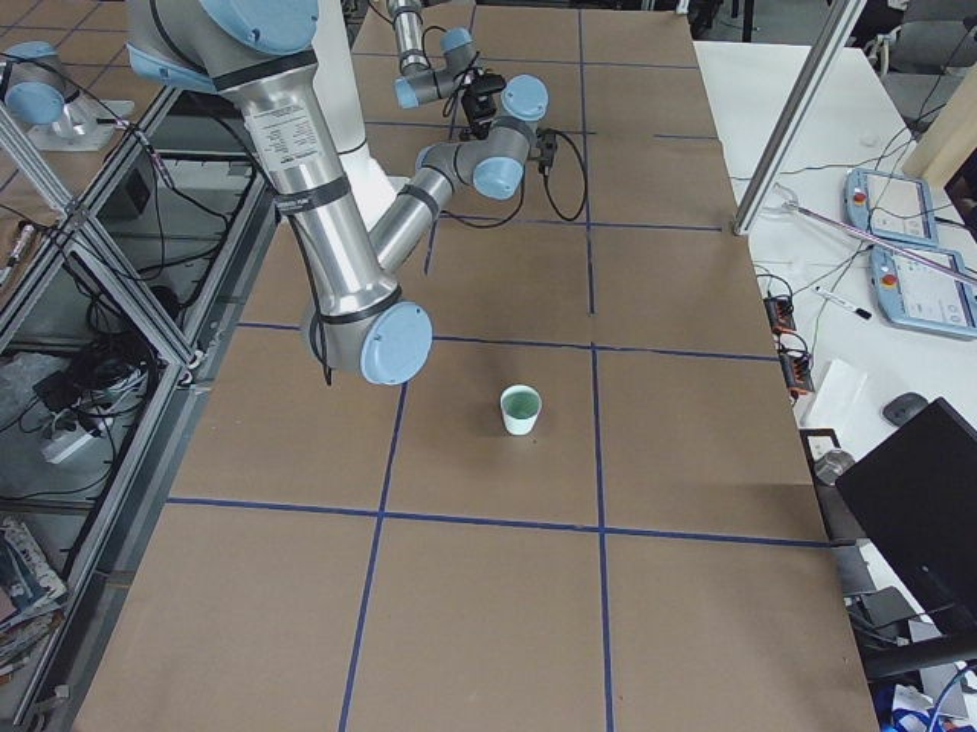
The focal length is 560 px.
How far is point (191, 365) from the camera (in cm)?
216.8
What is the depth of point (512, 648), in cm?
89.6
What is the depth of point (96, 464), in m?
1.858
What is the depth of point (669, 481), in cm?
106.0
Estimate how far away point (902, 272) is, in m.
1.477
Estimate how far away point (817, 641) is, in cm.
90.5
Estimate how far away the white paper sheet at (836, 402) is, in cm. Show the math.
True size ≈ 8.4 cm
Opposite edges: (818, 393), (854, 410)
Apparent size = √((854 - 818)² + (410 - 393)²) = 40 px
Depth = focal length × true size / apparent size = 560 × 8.4 / 40 = 117.6 cm
